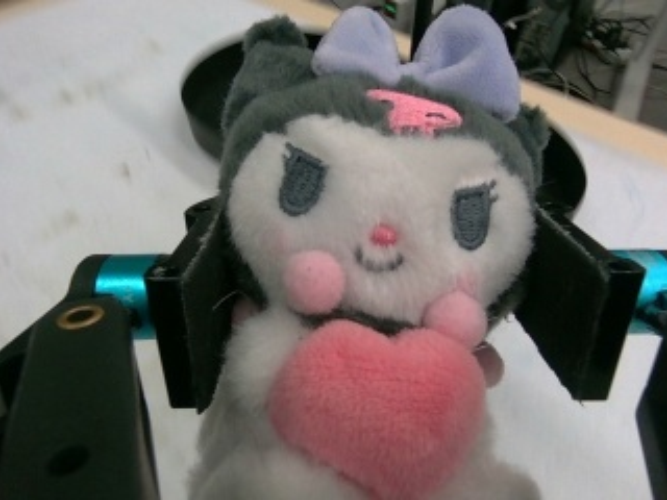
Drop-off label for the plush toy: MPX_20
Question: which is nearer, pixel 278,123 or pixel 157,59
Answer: pixel 278,123

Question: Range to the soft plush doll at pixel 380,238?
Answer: approximately 7.8 cm

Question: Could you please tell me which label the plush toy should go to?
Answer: The plush toy should go to MPX_20.

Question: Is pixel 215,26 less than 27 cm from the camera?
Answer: no

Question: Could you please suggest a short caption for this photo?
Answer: Plush character in a robot gripper

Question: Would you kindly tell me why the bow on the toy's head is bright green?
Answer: It's actually pale purple, not green.

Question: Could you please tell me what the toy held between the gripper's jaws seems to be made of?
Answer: It seems to be made of soft, fuzzy plush fabric.

